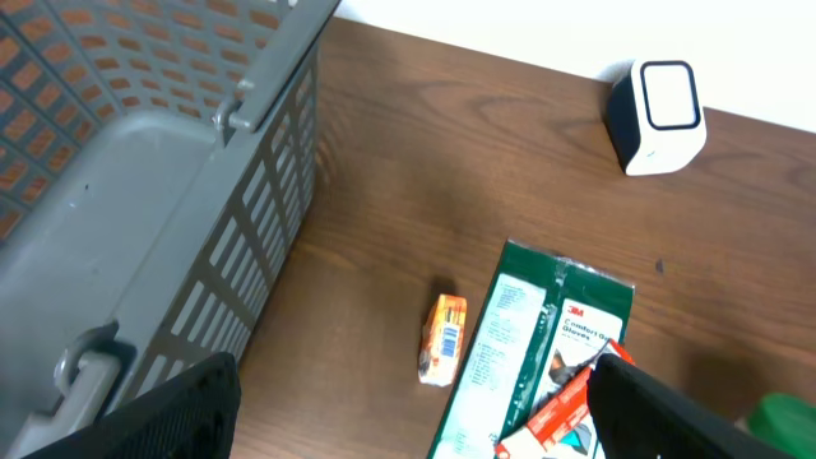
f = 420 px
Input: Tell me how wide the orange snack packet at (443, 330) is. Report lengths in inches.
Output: about 1.4 in
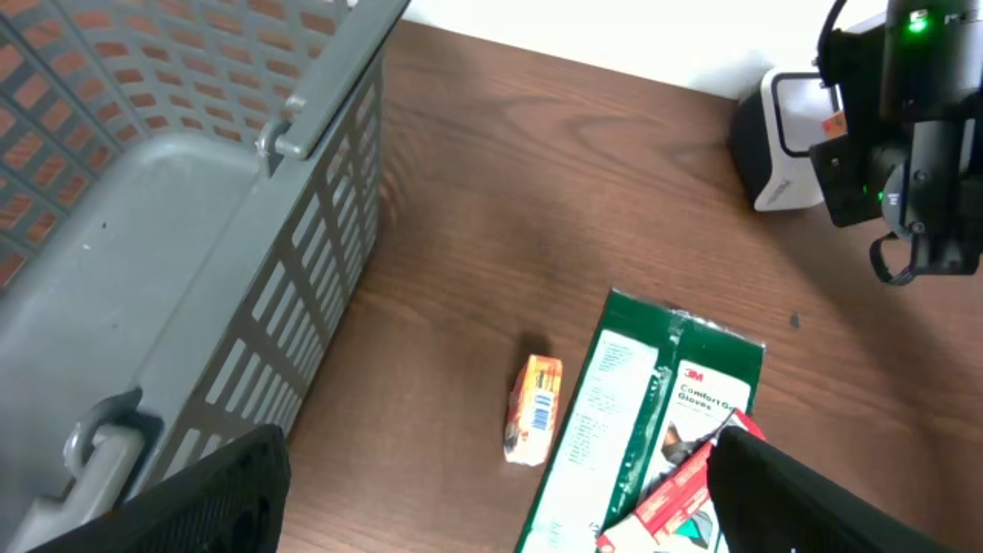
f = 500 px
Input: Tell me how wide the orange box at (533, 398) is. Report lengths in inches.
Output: about 1.3 in
